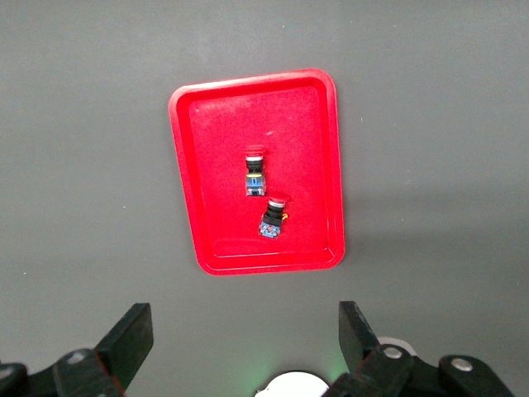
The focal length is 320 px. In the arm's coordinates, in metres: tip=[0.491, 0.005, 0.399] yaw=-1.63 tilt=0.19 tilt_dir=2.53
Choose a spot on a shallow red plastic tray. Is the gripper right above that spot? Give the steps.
Shallow red plastic tray: at (326, 165)
Where the gripper would land: (284, 180)
Error right in the image ≈ 0.070 m
Error up in the image ≈ 0.028 m
Image right, in the arm's axes = (cos(yaw), sin(yaw)) = (cos(-1.63), sin(-1.63)) = (-0.059, -0.998)
Image up, in the arm's axes = (-sin(yaw), cos(yaw)) = (0.998, -0.059)
Move = error right × image right + error up × image up = 0.070 × (-0.059, -0.998) + 0.028 × (0.998, -0.059) = (0.024, -0.072) m
Target = tip + move = (0.491, 0.005) + (0.024, -0.072) = (0.515, -0.067) m
Length of the move = √(0.024² + (-0.072)²) = 0.076 m
Lined up (within 0.02 m)? 0.076 ≥ 0.02, so no
